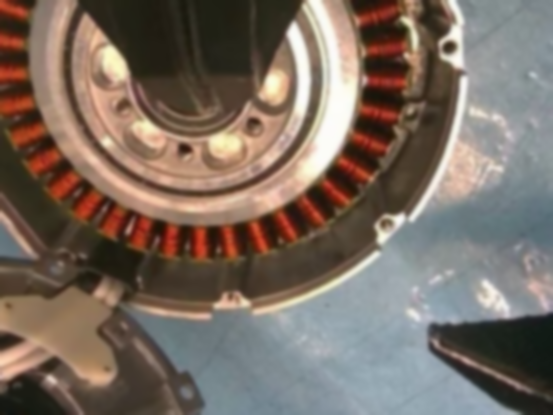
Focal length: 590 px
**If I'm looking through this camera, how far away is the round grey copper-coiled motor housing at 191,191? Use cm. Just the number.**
12

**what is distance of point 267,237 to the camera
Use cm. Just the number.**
12

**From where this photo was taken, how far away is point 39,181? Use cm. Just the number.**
12

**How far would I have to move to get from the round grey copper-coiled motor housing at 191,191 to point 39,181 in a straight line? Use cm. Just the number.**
3

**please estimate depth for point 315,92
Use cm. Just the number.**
11

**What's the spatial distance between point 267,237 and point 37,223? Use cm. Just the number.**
5

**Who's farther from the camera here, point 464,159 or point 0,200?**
point 464,159

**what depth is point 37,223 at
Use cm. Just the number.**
12

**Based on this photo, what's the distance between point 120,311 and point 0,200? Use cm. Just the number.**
3

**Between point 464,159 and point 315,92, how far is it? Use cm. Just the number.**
5

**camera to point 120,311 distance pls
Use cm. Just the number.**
12

